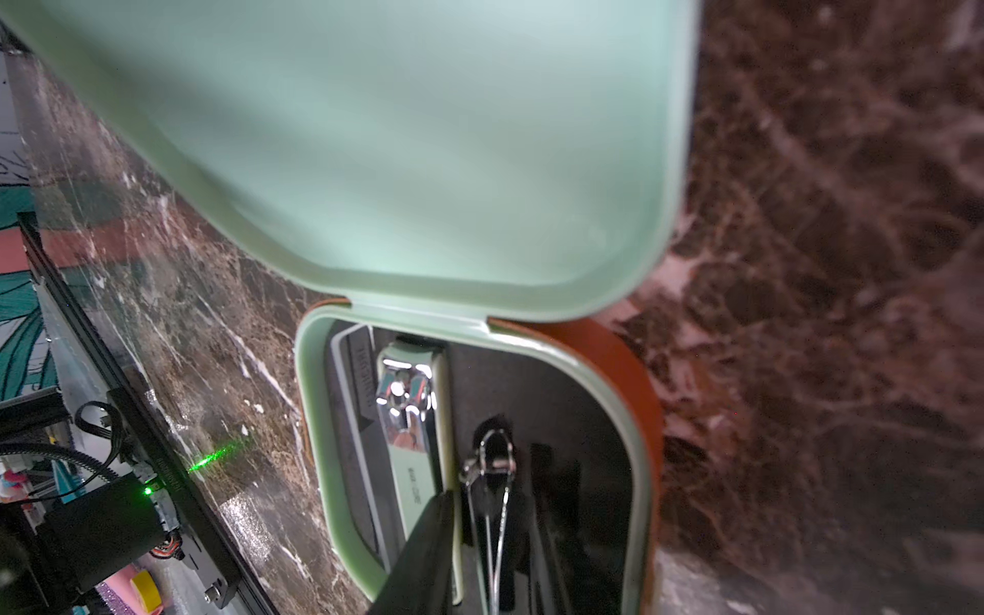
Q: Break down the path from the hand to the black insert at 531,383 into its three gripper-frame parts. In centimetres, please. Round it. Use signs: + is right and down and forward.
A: +1, -4, +0
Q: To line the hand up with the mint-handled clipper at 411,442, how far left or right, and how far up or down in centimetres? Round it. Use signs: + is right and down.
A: -2, -2
